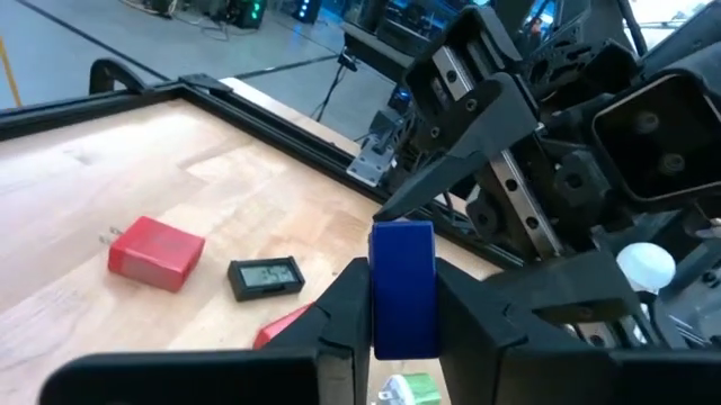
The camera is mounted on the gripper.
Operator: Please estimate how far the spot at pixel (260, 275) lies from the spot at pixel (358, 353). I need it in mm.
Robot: Best guess: 279mm.
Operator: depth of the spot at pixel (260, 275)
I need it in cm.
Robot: 32.5cm or so.
